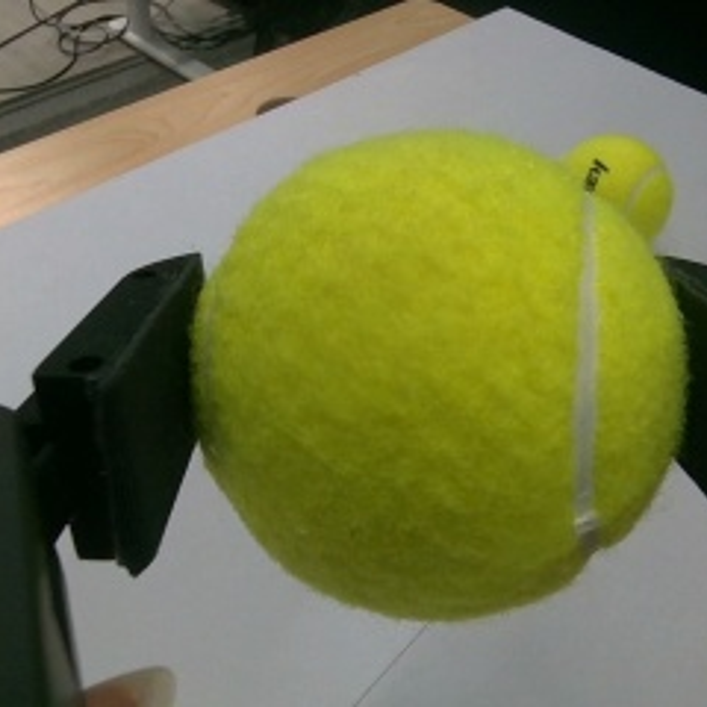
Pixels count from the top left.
Operator: Set the gripper width for the ball: how wide is it?
Robot: 65 mm
